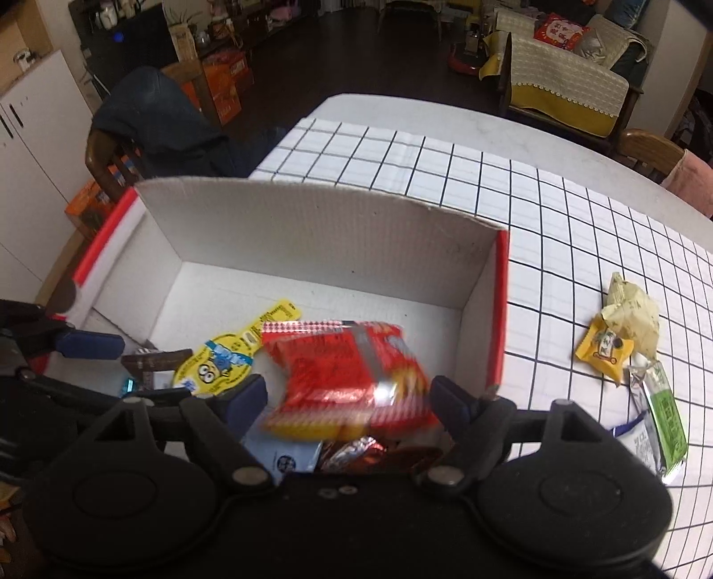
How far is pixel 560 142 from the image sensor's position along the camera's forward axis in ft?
1.265

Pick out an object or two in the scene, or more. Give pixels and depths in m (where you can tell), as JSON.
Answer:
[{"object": "grid-pattern cloth", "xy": [557, 232], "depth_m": 0.304}, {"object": "white cabinet", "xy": [31, 147]}, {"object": "wooden chair", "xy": [105, 156], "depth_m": 0.486}, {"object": "sofa", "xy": [566, 89], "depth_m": 1.188}, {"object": "dark jacket", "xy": [156, 116], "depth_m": 0.545}, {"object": "white table", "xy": [468, 120], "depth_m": 0.404}]

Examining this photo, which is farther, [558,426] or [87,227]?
[87,227]

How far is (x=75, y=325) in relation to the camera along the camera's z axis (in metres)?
0.180

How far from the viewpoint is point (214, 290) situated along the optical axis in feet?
0.948

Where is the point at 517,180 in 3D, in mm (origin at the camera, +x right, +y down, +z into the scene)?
(202, -148, 342)

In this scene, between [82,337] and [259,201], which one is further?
[259,201]

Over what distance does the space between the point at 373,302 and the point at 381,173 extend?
16.5 cm

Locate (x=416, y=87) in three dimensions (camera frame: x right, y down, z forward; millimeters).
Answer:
(429, -1375, 1765)

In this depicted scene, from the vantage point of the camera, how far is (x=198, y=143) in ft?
2.034

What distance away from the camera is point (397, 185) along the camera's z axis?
1.120ft

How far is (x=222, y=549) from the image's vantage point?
37 mm

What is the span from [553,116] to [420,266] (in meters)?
1.883

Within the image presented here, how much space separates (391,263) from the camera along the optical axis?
237mm

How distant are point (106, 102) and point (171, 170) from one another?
0.816 ft

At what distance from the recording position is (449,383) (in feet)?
0.407

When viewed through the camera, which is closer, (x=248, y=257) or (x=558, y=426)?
(x=558, y=426)

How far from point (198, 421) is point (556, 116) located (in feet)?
6.739
